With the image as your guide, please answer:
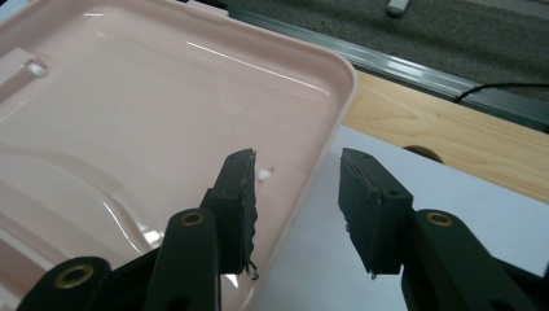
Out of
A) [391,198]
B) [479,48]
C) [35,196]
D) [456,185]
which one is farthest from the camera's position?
[479,48]

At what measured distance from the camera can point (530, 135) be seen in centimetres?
26.1

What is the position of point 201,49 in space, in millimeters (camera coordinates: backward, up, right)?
(-189, 71, -49)

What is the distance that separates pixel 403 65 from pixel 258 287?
3.732 feet

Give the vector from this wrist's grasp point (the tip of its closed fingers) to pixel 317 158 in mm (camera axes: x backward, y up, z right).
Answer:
(-21, 5, 12)

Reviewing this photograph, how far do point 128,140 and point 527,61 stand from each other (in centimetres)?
136.8

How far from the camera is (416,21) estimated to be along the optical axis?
1.129m

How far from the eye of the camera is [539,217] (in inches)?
8.37

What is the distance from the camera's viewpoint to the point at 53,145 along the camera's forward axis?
0.518 feet

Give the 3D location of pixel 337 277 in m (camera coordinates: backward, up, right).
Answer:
(-0.205, -0.090, 0.046)

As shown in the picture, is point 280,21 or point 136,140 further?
point 280,21

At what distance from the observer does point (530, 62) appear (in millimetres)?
1019

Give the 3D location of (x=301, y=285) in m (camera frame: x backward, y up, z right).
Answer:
(-0.204, -0.095, 0.020)

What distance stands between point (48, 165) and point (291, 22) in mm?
1182

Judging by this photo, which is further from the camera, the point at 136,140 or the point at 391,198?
the point at 136,140

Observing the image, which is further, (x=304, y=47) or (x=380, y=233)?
(x=304, y=47)

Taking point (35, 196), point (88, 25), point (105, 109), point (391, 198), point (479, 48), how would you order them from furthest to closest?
point (479, 48) > point (88, 25) > point (105, 109) > point (35, 196) > point (391, 198)

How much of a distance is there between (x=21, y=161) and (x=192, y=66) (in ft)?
0.358

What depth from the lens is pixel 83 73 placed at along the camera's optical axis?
0.184 meters

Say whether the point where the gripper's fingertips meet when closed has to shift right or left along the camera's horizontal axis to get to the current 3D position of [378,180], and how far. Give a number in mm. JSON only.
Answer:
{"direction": "right", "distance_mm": 21}

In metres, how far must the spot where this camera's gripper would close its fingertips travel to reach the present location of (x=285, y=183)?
0.024

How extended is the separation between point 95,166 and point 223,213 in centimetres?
11.6

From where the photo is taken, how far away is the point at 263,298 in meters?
0.203

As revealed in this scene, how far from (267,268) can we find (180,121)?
0.338 feet

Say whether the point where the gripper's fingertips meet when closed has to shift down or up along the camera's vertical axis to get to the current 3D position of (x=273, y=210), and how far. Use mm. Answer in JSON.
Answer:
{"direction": "down", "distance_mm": 19}

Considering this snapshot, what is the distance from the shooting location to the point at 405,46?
1085mm

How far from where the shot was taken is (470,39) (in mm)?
1077
